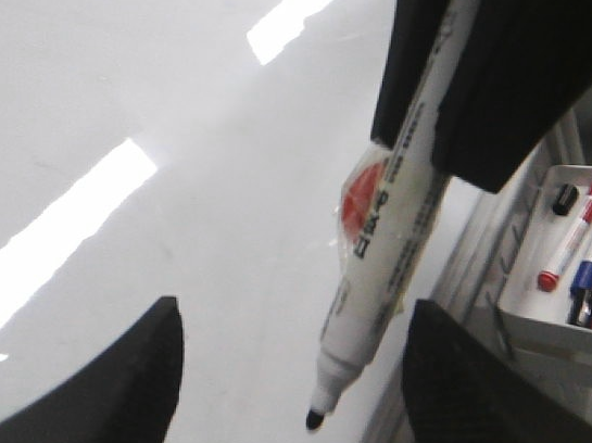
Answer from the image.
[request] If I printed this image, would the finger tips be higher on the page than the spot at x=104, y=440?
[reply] Yes
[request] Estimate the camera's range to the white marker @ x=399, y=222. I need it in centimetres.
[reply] 12.7 cm
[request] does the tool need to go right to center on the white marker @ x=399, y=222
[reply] Yes
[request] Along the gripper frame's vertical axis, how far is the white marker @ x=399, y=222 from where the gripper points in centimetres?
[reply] Up by 1.9 cm
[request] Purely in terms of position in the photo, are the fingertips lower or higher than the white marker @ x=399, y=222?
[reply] Lower
